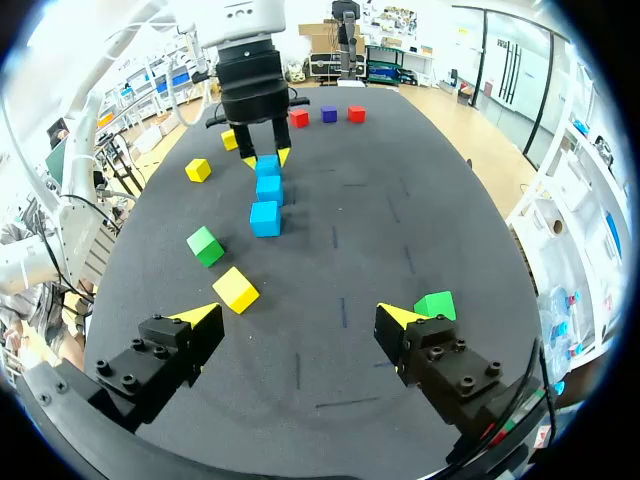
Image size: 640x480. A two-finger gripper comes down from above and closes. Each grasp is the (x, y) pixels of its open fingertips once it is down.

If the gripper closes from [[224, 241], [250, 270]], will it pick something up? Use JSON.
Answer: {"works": false, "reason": "finger_hits_object"}

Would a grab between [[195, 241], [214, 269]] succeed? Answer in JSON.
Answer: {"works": true}

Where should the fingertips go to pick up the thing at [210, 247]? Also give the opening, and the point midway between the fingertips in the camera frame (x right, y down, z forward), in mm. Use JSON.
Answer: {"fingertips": [[192, 263], [224, 237]], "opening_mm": 52, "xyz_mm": [-119, 21, 238]}

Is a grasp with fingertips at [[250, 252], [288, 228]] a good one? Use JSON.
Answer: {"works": false, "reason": "slips"}

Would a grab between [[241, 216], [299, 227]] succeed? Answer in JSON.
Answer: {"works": true}

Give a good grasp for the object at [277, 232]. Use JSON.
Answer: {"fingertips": [[247, 224], [289, 222]]}

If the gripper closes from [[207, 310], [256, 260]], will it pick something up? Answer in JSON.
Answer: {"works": true}

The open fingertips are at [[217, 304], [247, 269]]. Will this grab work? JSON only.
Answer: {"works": true}

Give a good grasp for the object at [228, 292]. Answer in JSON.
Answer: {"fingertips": [[218, 322], [267, 271]]}

